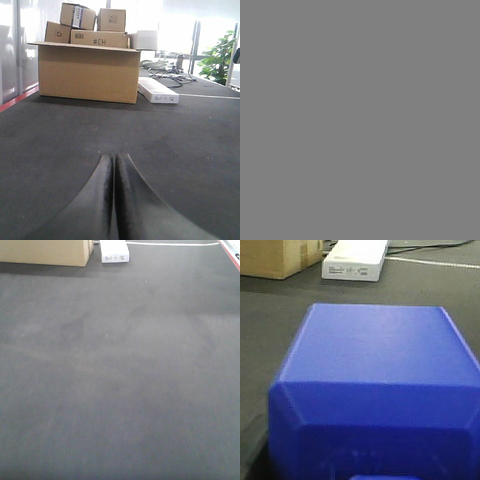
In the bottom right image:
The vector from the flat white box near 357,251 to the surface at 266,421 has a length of 48 in.
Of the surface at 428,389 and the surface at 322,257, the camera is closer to the surface at 428,389.
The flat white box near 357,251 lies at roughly 51 in from the camera.
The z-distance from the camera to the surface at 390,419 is 4 in.
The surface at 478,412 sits 4 in from the camera.
